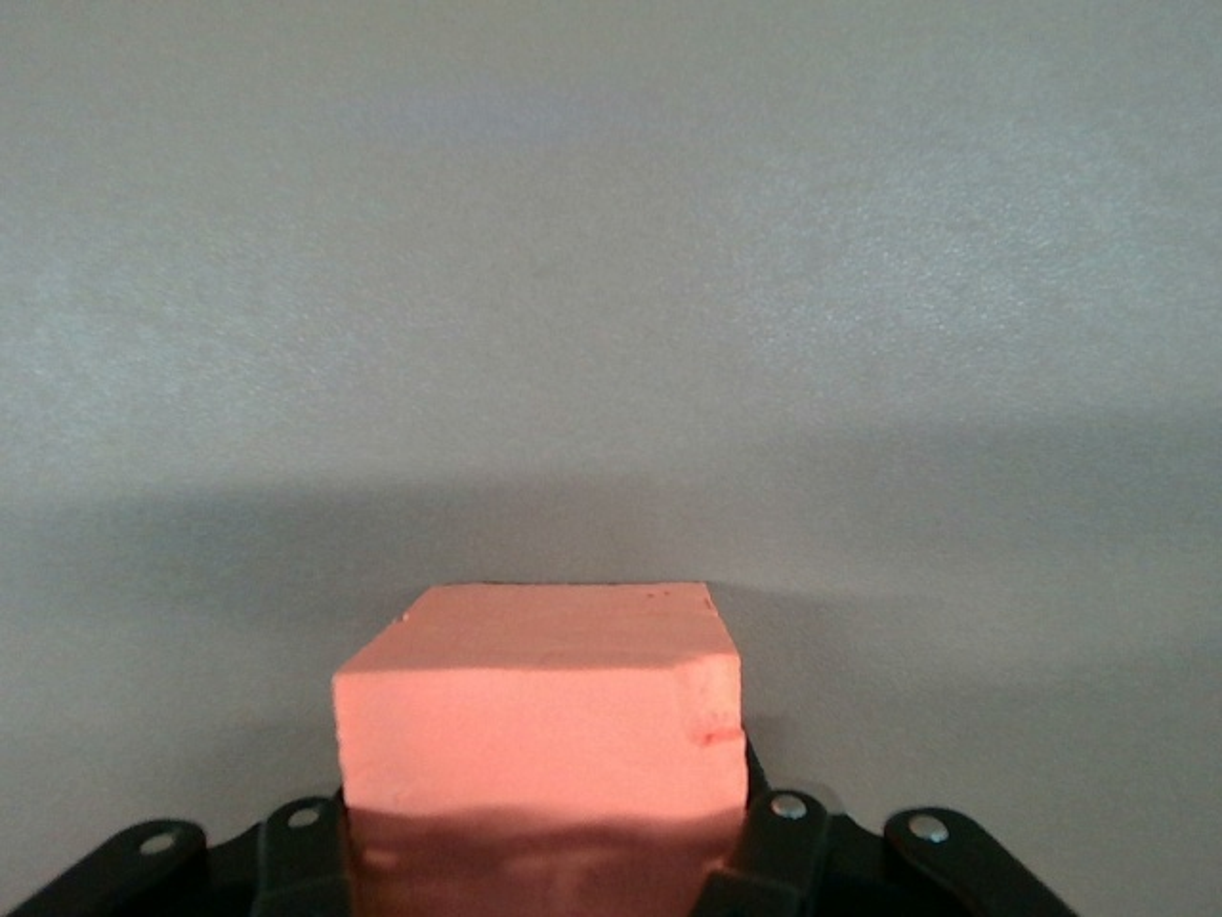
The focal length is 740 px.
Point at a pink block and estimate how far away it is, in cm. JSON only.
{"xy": [541, 736], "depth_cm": 10.7}
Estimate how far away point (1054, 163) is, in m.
0.160
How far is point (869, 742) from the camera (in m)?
0.170
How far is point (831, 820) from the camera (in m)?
0.113
